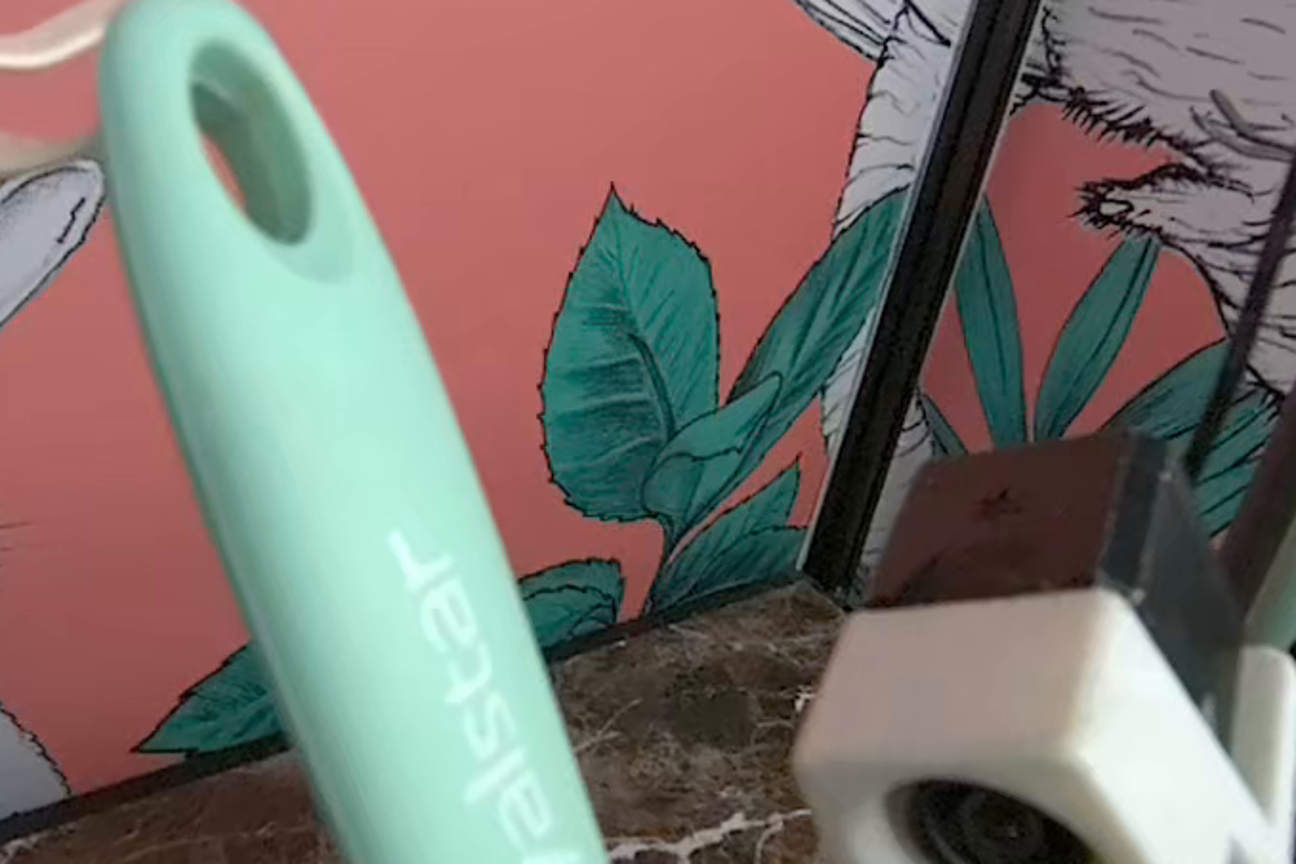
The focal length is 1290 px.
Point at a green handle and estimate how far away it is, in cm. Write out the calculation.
Position in the image: (308, 405)
Opposite edges: (327, 822), (564, 732)
Size in the image = sqrt((564 - 327)^2 + (822 - 732)^2) = 254 px
Physical size ≈ 1.7 cm
Distance from the camera = focal length * physical size / size in the image = 1290 * 1.7 / 254 = 8.6 cm
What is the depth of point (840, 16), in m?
0.792
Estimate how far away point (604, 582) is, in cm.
84.8
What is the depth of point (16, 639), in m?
0.579
